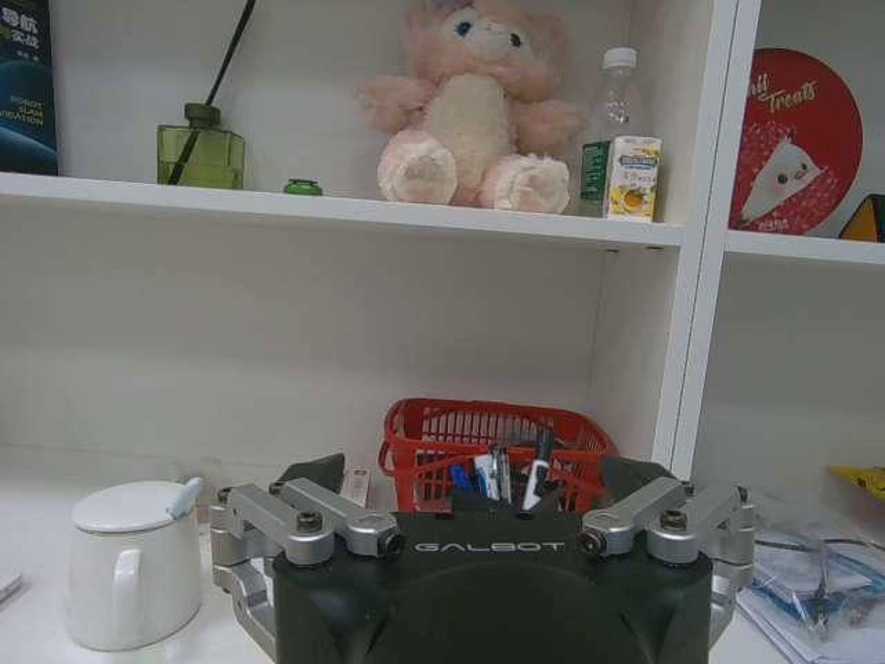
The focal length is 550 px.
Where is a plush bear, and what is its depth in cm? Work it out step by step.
Location: (480, 130)
Edges: (359, 93), (580, 110)
Apparent span = sqrt((580 - 359)**2 + (110 - 93)**2) = 222 px
Real span ~ 23.7 cm
Distance from the camera = focal length * real span / apparent span = 550 * 23.7 / 222 = 58.7 cm
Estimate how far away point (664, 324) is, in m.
0.492
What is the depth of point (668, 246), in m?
0.478
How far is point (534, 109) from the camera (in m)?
0.590
